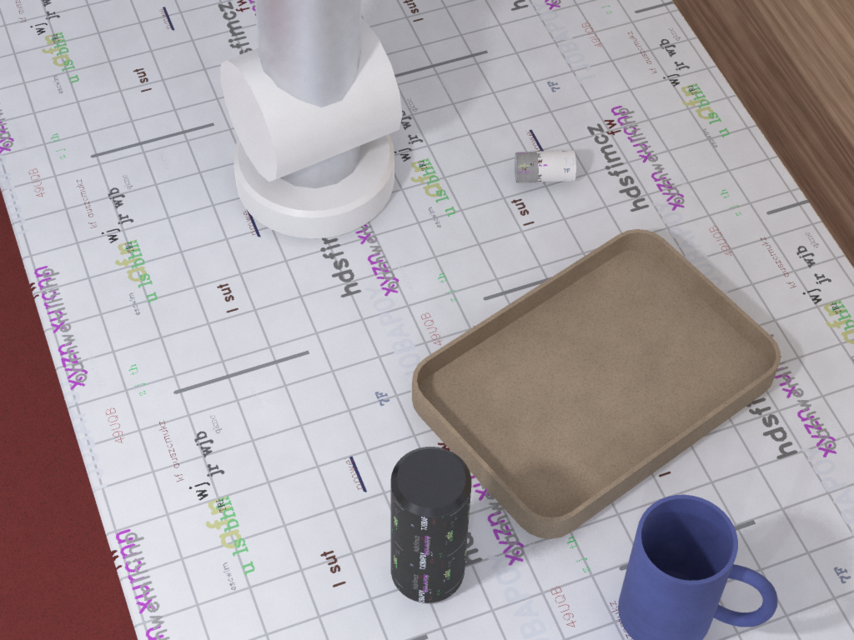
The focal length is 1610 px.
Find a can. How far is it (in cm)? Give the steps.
Location: (429, 523)
Edges: (390, 525), (468, 525)
Span in pixels = 468 - 390 = 78 px
True span ≈ 5.2 cm
Depth = focal length · true span / span in pixels = 1610 · 5.2 / 78 = 107.3 cm
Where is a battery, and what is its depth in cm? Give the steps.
Location: (545, 166)
Edges: (514, 167), (575, 165)
Span in pixels = √((575 - 514)² + (167 - 165)²) = 61 px
True span ≈ 5.2 cm
Depth = focal length · true span / span in pixels = 1610 · 5.2 / 61 = 137.2 cm
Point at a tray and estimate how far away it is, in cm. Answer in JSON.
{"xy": [593, 381], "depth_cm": 125.6}
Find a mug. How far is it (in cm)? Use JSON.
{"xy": [689, 554], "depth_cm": 113.3}
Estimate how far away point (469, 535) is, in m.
1.178
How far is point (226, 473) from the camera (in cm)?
120.5
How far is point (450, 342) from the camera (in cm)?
124.7
